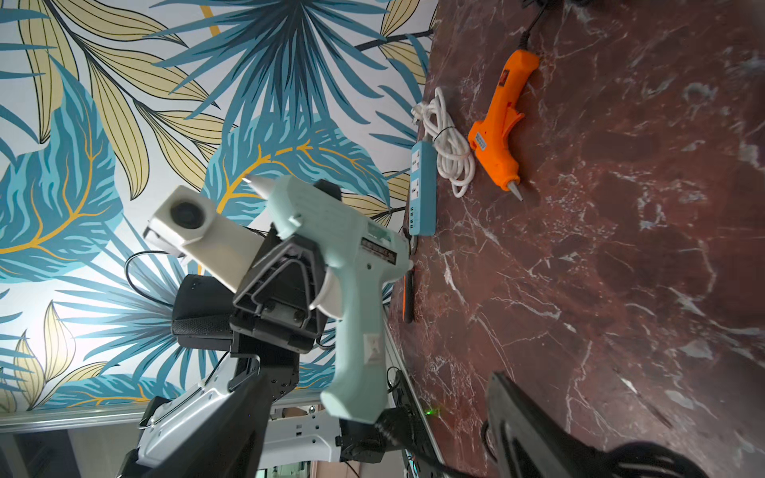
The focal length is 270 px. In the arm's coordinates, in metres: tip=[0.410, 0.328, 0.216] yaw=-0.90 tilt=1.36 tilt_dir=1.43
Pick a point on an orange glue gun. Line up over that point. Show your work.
Orange glue gun: pixel (490, 132)
Spot straight below the gripper: (720, 370)
Gap right in the image: about -0.109 m
Gap up in the image: about 0.226 m
Image right, in the arm's axes = (cos(yaw), sin(yaw)) = (cos(-0.90), sin(-0.90)) = (0.622, -0.783)
Image up, in the arm's axes = (-sin(yaw), cos(yaw)) = (0.783, 0.622)
Move = gap right * image right + gap up * image up = -0.109 * (0.622, -0.783) + 0.226 * (0.783, 0.622) = (0.109, 0.226) m
New position = tip + move = (0.410, 0.328) + (0.109, 0.226) = (0.519, 0.554) m
Length of the move = sqrt(0.109^2 + 0.226^2) = 0.251 m
Already lined up (within 0.02 m)? 0.251 >= 0.02, so no
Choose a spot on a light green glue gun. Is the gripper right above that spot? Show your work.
Light green glue gun: pixel (365, 253)
Spot straight below the gripper: (720, 370)
Gap right in the image: about -0.058 m
Gap up in the image: about 0.062 m
Image right, in the arm's axes = (cos(yaw), sin(yaw)) = (cos(-0.90), sin(-0.90)) = (0.622, -0.783)
Image up, in the arm's axes = (-sin(yaw), cos(yaw)) = (0.783, 0.622)
Move = gap right * image right + gap up * image up = -0.058 * (0.622, -0.783) + 0.062 * (0.783, 0.622) = (0.012, 0.084) m
New position = tip + move = (0.410, 0.328) + (0.012, 0.084) = (0.422, 0.412) m
Length of the move = sqrt(0.012^2 + 0.084^2) = 0.085 m
Lined up (within 0.02 m)? 0.085 >= 0.02, so no
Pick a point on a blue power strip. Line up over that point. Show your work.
Blue power strip: pixel (423, 171)
Spot straight below the gripper: (720, 370)
Gap right in the image: about -0.274 m
Gap up in the image: about 0.270 m
Image right, in the arm's axes = (cos(yaw), sin(yaw)) = (cos(-0.90), sin(-0.90)) = (0.622, -0.783)
Image up, in the arm's axes = (-sin(yaw), cos(yaw)) = (0.783, 0.622)
Move = gap right * image right + gap up * image up = -0.274 * (0.622, -0.783) + 0.270 * (0.783, 0.622) = (0.041, 0.382) m
New position = tip + move = (0.410, 0.328) + (0.041, 0.382) = (0.451, 0.710) m
Length of the move = sqrt(0.041^2 + 0.382^2) = 0.384 m
Already lined up (within 0.02 m)? 0.384 >= 0.02, so no
